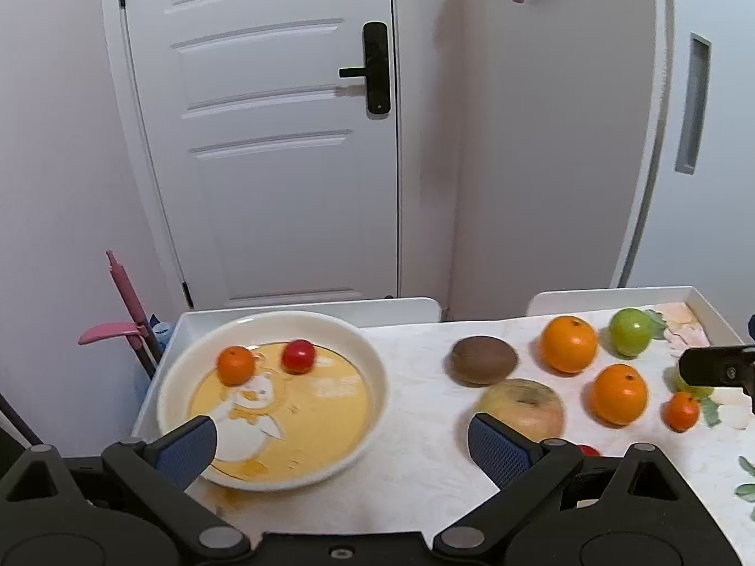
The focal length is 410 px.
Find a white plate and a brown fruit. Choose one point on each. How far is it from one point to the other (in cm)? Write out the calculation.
White plate: at (263, 328), depth ≈ 40.6 cm
Brown fruit: at (477, 361), depth ≈ 35.0 cm
Offset across the image ≈ 20.0 cm
Depth offset = 40.6 - 35.0 = 5.6 cm
Distance = √(offset across the image² + depth offset²) = √(20.0² + 5.6²) = 20.8 cm
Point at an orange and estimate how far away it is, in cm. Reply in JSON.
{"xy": [569, 340], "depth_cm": 34.4}
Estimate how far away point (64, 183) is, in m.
0.75
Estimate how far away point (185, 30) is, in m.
0.86
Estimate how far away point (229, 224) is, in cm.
125.1
